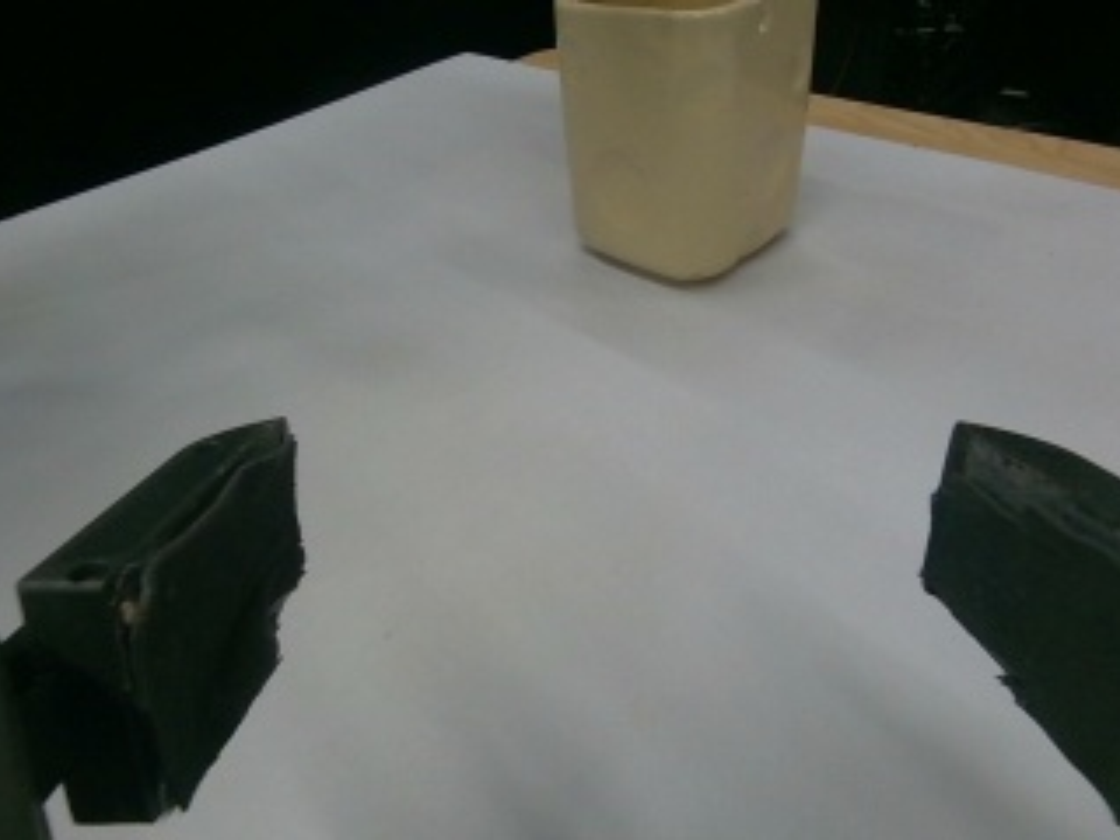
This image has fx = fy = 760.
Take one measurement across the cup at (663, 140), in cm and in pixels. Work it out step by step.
Actual size: about 9.4 cm
Opposite edges: (568, 140), (799, 140)
Size in pixels = 799 - 568 = 231 px
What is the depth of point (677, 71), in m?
0.265
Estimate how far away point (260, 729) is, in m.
0.193
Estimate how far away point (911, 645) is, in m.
0.188
